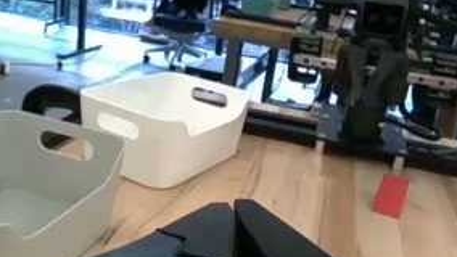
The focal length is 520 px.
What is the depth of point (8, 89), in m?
3.48
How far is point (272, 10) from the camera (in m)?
2.22
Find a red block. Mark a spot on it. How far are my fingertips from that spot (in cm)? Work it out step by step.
Where the fingertips would meet: pixel (230, 224), depth ≈ 11.0 cm
Red block: pixel (390, 201), depth ≈ 57.5 cm
Forward = object depth - fingertip depth = 57.5 - 11.0 = 46.5 cm
Right of the fingertips ≈ 22.0 cm
Down from the fingertips ≈ 5.6 cm
Total distance = sqrt(forward^2 + right^2 + down^2) = sqrt(46.5^2 + 22.0^2 + 5.6^2) = 51.7 cm
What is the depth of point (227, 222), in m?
0.09
